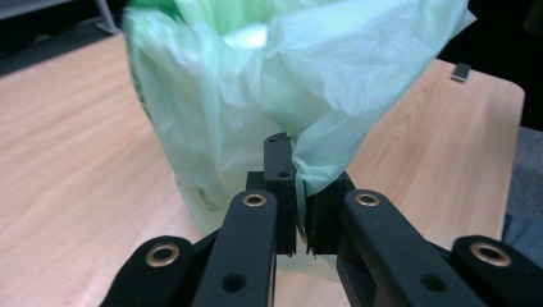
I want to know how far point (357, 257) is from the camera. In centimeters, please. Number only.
7.4

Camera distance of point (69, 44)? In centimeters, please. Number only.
177.8

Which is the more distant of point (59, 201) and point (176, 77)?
point (59, 201)

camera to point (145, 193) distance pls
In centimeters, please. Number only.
25.9

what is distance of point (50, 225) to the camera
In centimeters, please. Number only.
23.4

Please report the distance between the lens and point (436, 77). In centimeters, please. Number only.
42.0

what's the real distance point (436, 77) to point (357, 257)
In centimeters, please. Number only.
44.0

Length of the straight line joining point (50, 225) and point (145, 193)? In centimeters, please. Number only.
7.8

